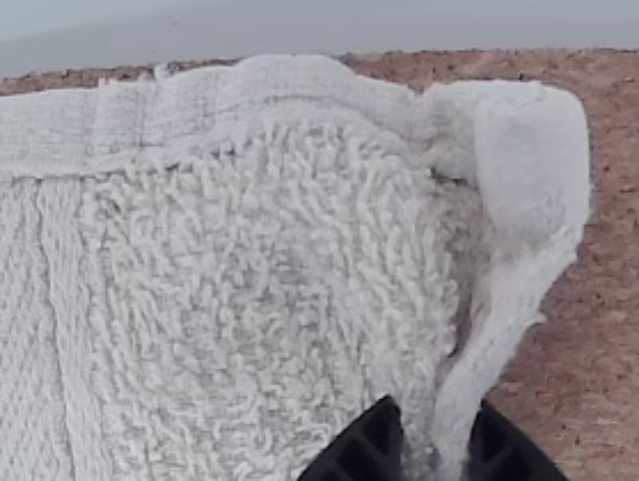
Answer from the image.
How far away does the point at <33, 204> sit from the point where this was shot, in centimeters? about 13.4 centimeters
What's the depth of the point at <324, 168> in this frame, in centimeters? about 12.8 centimeters
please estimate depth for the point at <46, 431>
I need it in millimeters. about 132 millimeters
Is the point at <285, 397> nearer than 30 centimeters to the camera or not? yep
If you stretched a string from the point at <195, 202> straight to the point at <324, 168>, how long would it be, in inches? about 0.5 inches
